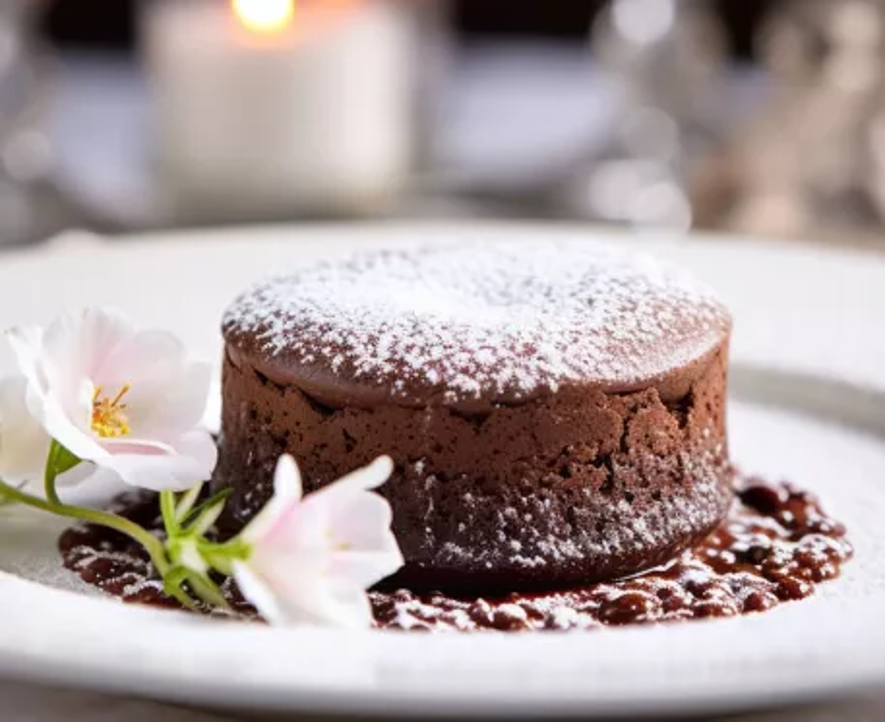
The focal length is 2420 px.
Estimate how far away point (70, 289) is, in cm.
50.8
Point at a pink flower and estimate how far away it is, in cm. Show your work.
Position in the image: (320, 548)
Edge pixels: (262, 614), (392, 463)
Span in the image = sqrt((392 - 262)^2 + (614 - 463)^2) = 199 px
True span: about 2.7 cm
Depth = focal length * true span / span in the image = 2420 * 2.7 / 199 = 32.8 cm
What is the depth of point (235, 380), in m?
0.402
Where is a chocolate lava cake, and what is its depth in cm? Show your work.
Position in the image: (490, 407)
Edge pixels: (223, 372), (723, 438)
Span in the image = sqrt((723 - 223)^2 + (438 - 372)^2) = 504 px
True span: about 8.0 cm
Depth = focal length * true span / span in the image = 2420 * 8.0 / 504 = 38.4 cm
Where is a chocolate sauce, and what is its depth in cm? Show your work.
Position in the image: (682, 589)
Edge pixels: (66, 566), (851, 554)
Span in the image = sqrt((851 - 66)^2 + (566 - 554)^2) = 785 px
True span: about 12.4 cm
Depth = focal length * true span / span in the image = 2420 * 12.4 / 785 = 38.2 cm
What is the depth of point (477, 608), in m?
0.367
